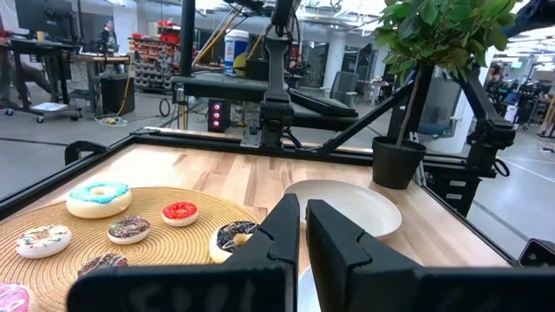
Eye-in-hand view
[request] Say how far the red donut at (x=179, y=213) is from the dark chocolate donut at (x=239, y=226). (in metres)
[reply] 0.116 m
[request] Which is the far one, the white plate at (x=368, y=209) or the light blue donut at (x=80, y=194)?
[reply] The white plate
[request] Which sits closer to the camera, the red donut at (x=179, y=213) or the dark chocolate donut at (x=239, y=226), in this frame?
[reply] The dark chocolate donut
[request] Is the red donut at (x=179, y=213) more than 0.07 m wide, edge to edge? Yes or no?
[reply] No
